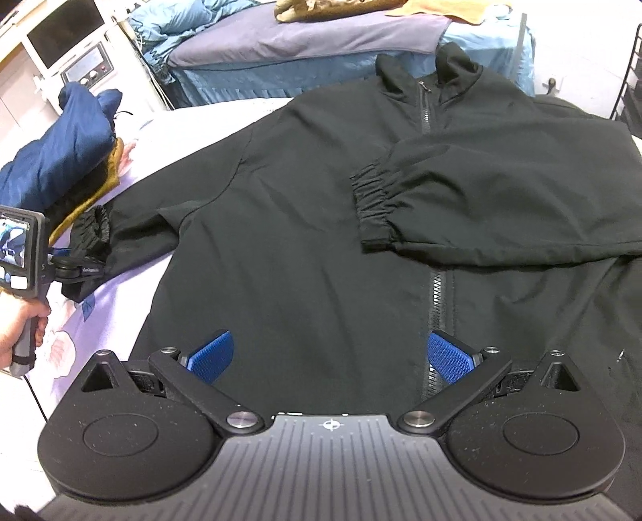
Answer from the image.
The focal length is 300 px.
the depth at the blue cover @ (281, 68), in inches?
32.6in.
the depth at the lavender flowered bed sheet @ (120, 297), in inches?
11.9in.
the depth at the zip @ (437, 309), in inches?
8.8in.
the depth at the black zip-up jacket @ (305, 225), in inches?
11.3in.
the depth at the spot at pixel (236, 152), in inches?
14.8in.
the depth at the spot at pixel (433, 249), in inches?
9.2in.
